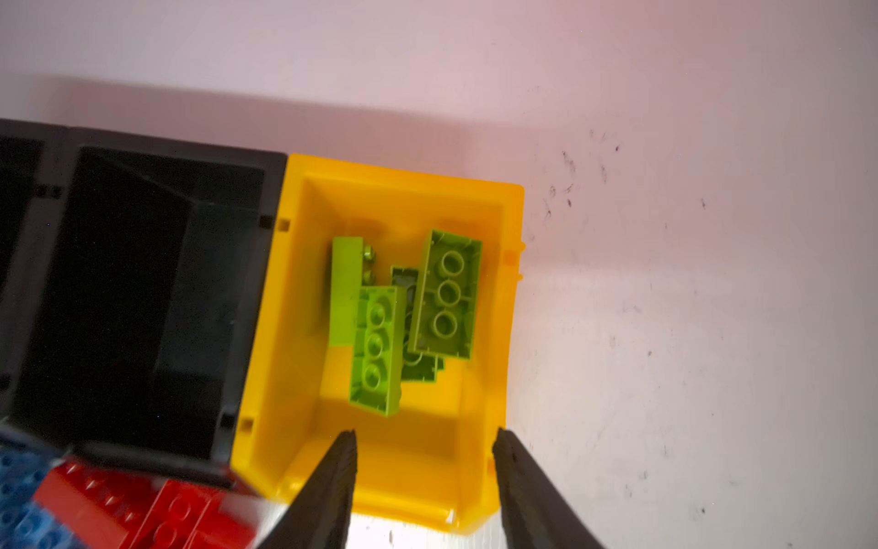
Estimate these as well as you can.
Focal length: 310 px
vertical offset, wrist-cam image, gripper line to the yellow bin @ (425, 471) -> You need 10.2 cm down.
How far to the left or right of where the gripper is pointing is the yellow bin? -> 0.2 cm to the left.
Project the fingertip-to-yellow bin vector onto the approach axis: how long is it? -> 5.9 cm in the pointing direction.
